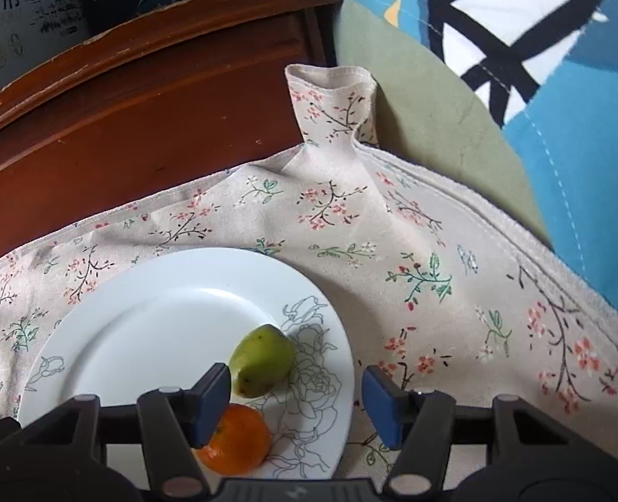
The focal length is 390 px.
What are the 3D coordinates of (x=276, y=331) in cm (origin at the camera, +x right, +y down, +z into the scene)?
(-1.5, 3.7, 17.7)

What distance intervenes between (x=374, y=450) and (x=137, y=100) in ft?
0.94

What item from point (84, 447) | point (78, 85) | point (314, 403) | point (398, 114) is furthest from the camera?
point (78, 85)

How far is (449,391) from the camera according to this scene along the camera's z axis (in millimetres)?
165

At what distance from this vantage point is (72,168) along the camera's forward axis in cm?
28.3

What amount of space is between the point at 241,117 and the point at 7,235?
260 millimetres

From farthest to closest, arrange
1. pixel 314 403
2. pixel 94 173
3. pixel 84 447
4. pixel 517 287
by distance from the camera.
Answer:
pixel 94 173 → pixel 314 403 → pixel 517 287 → pixel 84 447

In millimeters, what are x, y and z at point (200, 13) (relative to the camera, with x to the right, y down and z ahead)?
(-73, -167, 225)

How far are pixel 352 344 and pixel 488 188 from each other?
0.11 m

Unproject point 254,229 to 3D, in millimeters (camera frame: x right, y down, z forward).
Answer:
(-40, -16, 281)

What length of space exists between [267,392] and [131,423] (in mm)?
95

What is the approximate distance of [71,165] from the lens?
28.1 cm

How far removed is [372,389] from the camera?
0.12m

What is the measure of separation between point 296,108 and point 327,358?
0.580 ft

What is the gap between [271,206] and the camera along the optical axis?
289 millimetres

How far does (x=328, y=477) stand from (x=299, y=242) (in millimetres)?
160

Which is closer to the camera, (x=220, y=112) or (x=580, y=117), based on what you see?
(x=580, y=117)

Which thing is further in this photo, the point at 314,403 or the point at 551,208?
the point at 314,403

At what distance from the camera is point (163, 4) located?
39.2 centimetres

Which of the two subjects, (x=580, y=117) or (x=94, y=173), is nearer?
(x=580, y=117)

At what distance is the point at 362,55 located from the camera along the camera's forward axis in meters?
0.23

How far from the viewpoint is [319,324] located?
19.4cm

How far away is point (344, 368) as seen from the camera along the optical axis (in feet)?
0.56
